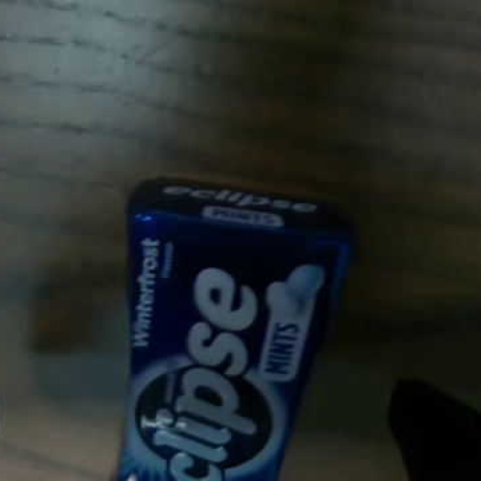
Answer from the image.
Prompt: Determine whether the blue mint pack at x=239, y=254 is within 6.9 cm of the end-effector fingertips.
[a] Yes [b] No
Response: a

